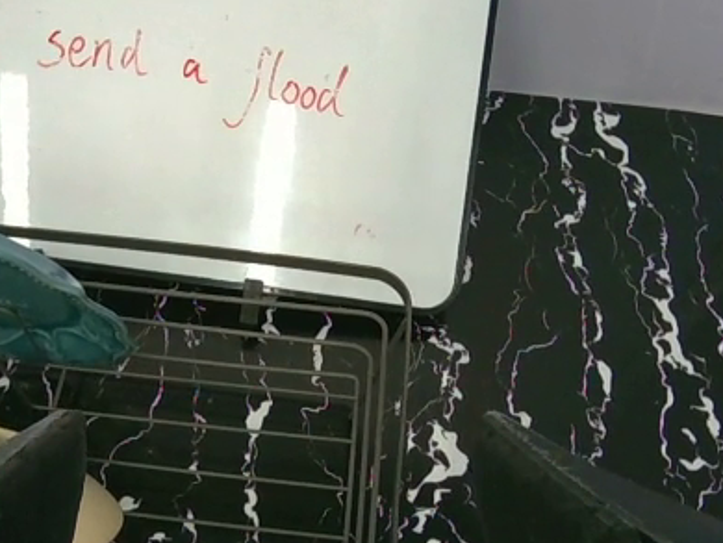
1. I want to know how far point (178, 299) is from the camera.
0.515 meters
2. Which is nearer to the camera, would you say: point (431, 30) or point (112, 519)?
Point (112, 519)
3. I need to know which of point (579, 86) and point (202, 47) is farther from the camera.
Point (579, 86)
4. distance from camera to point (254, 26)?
0.516 meters
